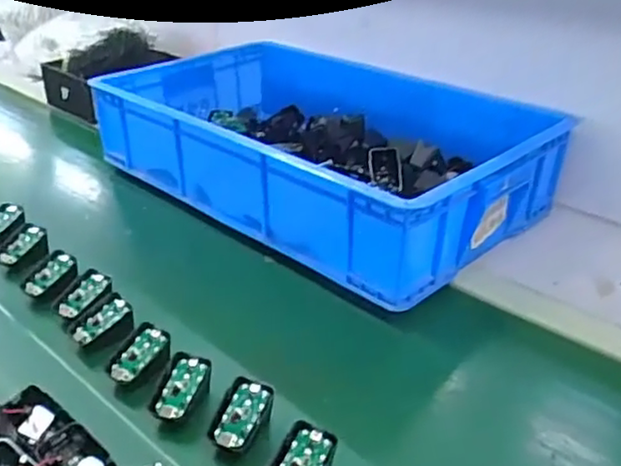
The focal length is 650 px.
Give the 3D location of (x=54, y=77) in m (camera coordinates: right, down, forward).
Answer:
(-0.530, -0.323, 1.333)

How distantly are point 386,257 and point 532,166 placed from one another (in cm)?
27.6

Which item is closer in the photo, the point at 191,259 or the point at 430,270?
the point at 430,270

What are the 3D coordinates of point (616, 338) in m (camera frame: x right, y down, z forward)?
(0.338, 0.117, 0.741)

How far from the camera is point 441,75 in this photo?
4.125ft

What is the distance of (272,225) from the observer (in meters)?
0.85

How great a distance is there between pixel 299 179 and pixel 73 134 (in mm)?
798

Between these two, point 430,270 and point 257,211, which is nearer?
point 430,270

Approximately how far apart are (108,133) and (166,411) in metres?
0.61

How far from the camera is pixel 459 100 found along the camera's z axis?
110.7cm

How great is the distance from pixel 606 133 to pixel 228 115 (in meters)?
0.64

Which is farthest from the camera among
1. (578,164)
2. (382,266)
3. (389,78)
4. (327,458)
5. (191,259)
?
(389,78)

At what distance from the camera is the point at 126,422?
0.64 meters

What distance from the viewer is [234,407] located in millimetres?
603

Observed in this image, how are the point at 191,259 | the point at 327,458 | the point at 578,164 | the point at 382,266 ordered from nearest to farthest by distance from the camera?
the point at 327,458 → the point at 382,266 → the point at 191,259 → the point at 578,164

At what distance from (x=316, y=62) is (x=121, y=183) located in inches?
17.41

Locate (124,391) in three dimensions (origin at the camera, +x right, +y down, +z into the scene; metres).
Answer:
(-0.194, 0.165, 0.674)

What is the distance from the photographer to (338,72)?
122.6 cm

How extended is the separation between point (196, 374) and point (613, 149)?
71.7 cm

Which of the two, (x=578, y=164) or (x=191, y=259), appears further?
(x=578, y=164)

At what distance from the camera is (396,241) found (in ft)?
2.32

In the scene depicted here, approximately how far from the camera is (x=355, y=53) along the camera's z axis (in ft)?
4.42

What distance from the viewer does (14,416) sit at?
578 millimetres
